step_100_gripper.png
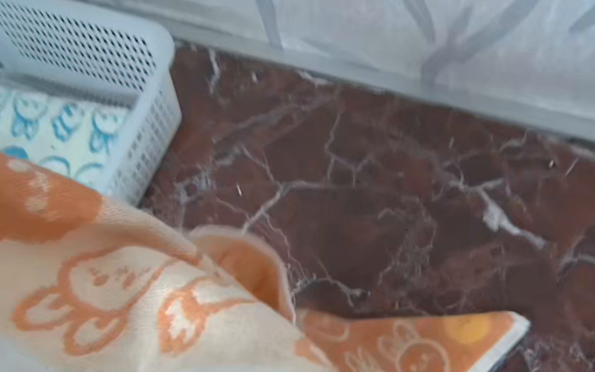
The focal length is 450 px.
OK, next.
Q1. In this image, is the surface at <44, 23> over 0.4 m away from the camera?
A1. yes

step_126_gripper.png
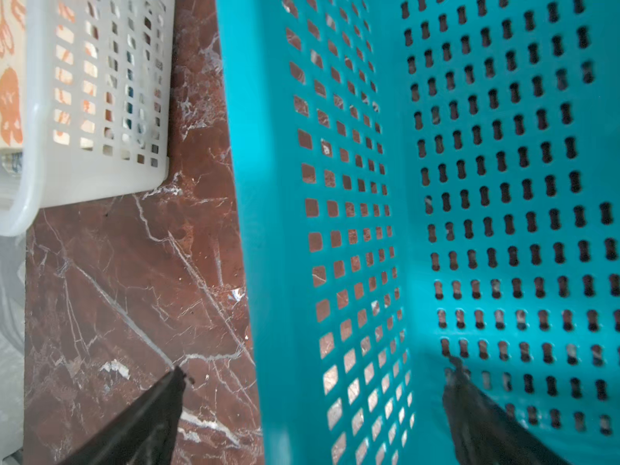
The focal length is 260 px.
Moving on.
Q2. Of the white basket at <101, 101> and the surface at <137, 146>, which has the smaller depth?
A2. The white basket at <101, 101> is closer.

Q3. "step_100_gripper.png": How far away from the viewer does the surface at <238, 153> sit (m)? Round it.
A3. It's roughly 0.55 m from the lens.

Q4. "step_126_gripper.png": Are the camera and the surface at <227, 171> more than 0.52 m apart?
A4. no

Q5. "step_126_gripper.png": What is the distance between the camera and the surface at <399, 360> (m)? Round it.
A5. The depth is 0.14 m.

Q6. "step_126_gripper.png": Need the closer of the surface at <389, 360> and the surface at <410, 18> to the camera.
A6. The surface at <389, 360> is closer.

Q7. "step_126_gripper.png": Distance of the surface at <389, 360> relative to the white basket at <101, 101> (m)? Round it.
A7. Around 0.22 m.

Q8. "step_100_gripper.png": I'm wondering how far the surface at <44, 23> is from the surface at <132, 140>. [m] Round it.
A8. Roughly 0.24 m in a straight line.

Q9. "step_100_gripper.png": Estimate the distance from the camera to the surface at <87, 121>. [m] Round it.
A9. About 0.56 m.

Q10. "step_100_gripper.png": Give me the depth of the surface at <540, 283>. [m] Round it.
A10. Maybe 0.41 m.

